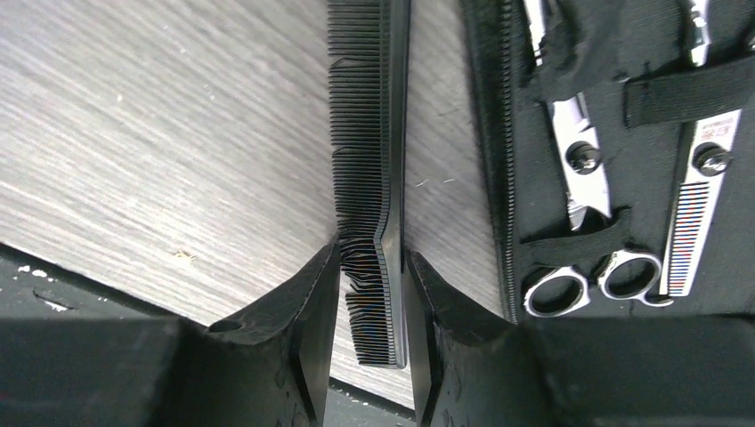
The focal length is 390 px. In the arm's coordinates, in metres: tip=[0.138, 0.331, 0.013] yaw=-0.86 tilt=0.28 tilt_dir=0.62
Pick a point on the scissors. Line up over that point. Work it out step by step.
Scissors: pixel (578, 146)
Where the gripper would land: (371, 258)
Offset right in the image ≈ 0.061 m
Offset up in the image ≈ 0.051 m
Image right, in the arm's axes = (cos(yaw), sin(yaw)) = (cos(-0.86), sin(-0.86)) = (0.652, -0.758)
Image up, in the arm's axes = (-sin(yaw), cos(yaw)) = (0.758, 0.652)
Move = offset right · image right + offset up · image up = 0.061 · (0.652, -0.758) + 0.051 · (0.758, 0.652) = (0.078, -0.013) m
Goal = tip + move = (0.138, 0.331) + (0.078, -0.013) = (0.216, 0.318) m
Distance to move = √(0.078² + (-0.013)²) = 0.079 m
Lined up before moving (within 0.02 m)? 0.079 ≥ 0.02, so no
